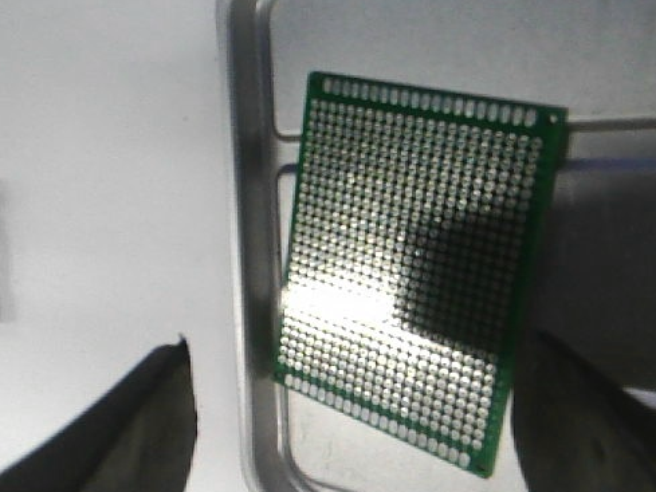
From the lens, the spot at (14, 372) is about 10 in away.
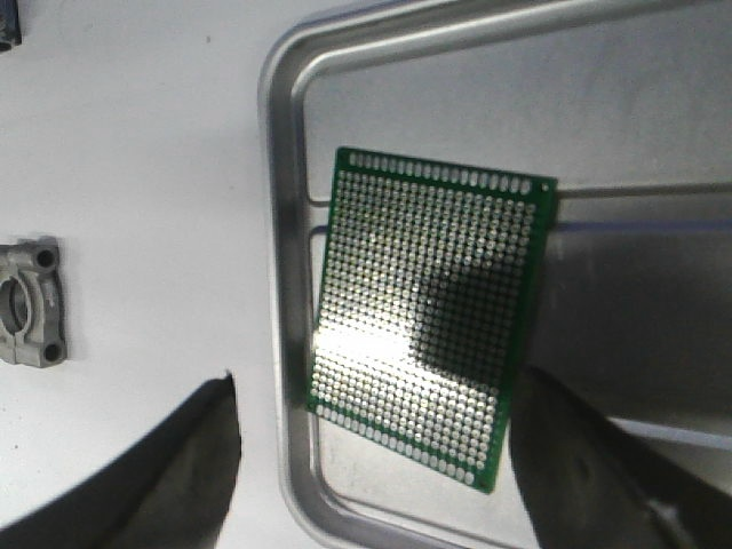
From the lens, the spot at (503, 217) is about 5 in away.
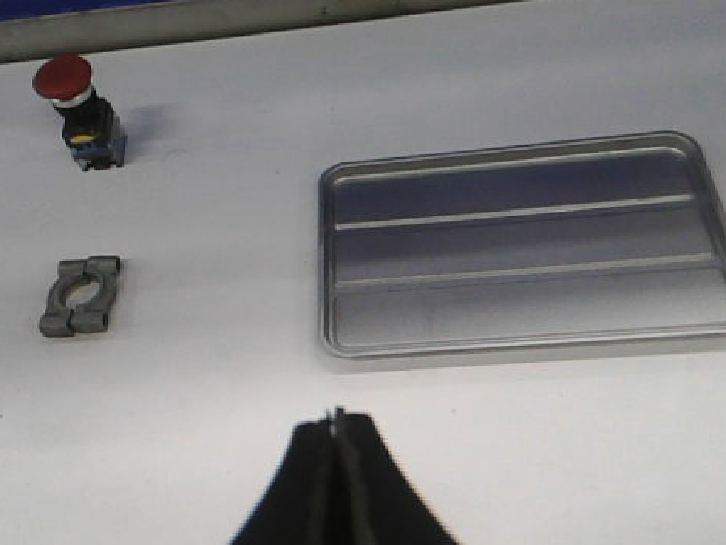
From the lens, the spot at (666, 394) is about 16 in away.
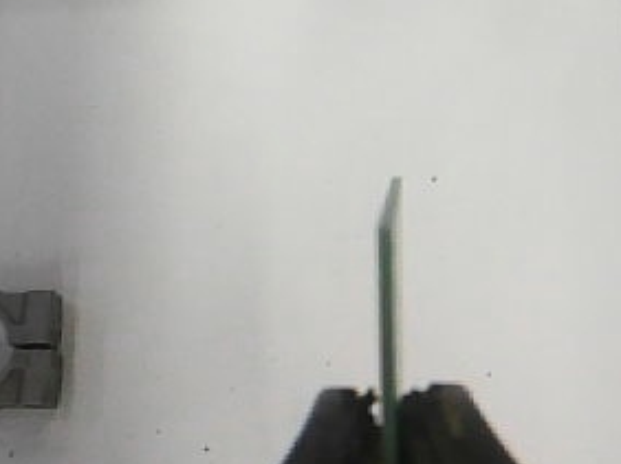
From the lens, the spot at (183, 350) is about 15 in away.
